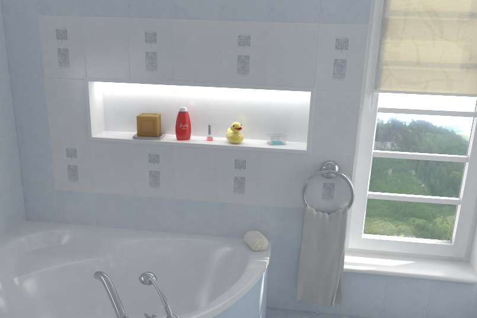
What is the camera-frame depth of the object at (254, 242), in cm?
301.0
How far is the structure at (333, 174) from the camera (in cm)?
292.6
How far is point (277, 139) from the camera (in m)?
2.99
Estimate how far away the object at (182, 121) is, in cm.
302.6
